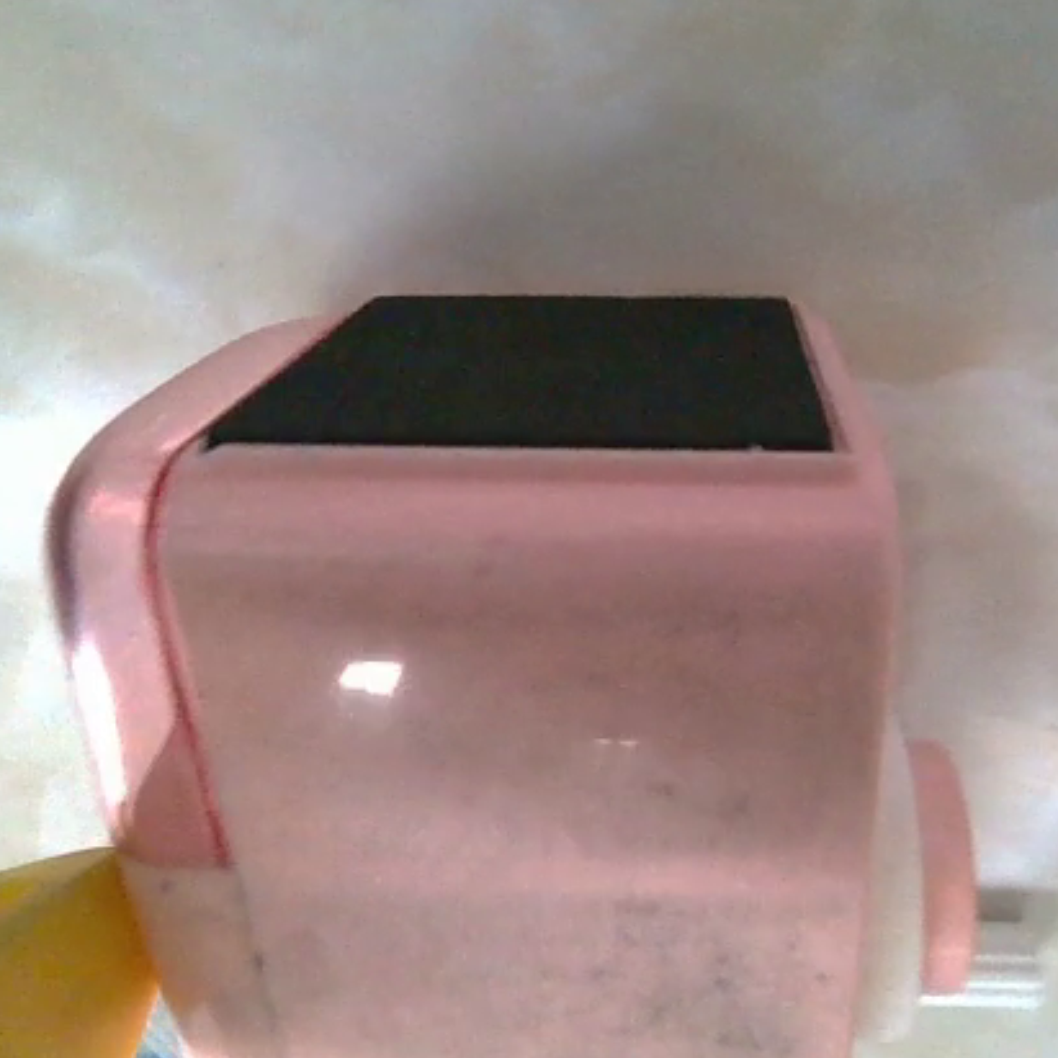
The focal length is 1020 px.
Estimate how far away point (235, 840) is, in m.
0.074
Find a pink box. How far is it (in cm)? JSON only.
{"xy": [523, 662], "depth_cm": 6.7}
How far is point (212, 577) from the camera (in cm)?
6.6
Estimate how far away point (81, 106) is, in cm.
10.7
